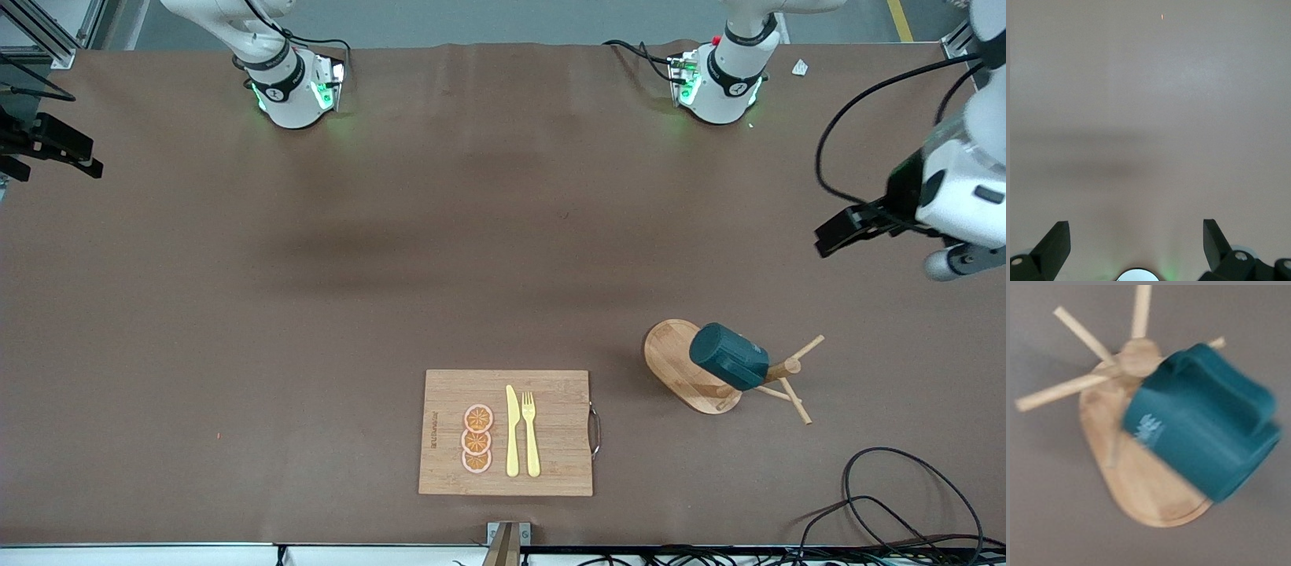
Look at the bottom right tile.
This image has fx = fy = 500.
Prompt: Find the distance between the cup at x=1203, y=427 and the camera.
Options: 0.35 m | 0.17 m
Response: 0.35 m

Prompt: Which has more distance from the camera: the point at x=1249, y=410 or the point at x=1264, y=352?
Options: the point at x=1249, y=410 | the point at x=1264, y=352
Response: the point at x=1264, y=352

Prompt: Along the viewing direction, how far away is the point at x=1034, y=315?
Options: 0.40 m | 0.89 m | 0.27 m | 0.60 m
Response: 0.60 m

